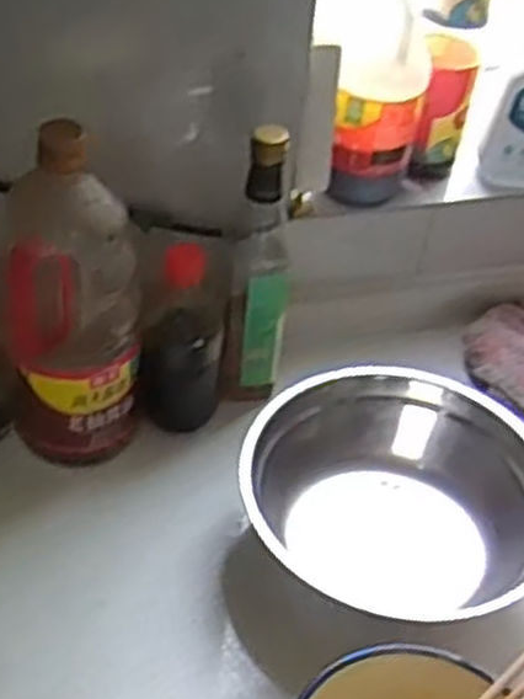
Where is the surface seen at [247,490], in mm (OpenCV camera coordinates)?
(-11, 110, 732)

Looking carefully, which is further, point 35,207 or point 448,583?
point 448,583

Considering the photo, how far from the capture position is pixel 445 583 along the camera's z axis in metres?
0.771

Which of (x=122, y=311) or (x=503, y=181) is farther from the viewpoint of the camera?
(x=503, y=181)

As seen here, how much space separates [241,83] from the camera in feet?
2.644

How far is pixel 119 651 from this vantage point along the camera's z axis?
2.311 feet

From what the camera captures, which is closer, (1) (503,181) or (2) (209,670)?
(2) (209,670)

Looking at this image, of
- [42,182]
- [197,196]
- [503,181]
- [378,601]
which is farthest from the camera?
[503,181]

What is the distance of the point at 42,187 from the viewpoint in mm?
688

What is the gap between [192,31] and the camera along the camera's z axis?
788 millimetres

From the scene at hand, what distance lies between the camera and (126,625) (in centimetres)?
72.3

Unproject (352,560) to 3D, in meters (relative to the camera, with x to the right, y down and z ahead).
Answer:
(0.079, 0.185, 0.822)

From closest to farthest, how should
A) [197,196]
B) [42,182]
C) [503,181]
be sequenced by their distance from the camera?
[42,182] → [197,196] → [503,181]

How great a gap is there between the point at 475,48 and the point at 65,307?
46.8 cm

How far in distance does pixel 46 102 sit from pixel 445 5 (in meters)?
0.359

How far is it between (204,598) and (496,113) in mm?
544

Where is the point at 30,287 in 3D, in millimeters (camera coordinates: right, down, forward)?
(-174, -45, 718)

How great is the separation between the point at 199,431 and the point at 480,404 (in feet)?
0.834

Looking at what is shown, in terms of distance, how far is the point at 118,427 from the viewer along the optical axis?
0.828 meters

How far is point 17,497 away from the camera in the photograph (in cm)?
86.2

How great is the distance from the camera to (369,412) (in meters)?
0.785

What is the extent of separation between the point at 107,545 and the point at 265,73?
1.343 ft

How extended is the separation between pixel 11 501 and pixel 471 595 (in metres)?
0.418
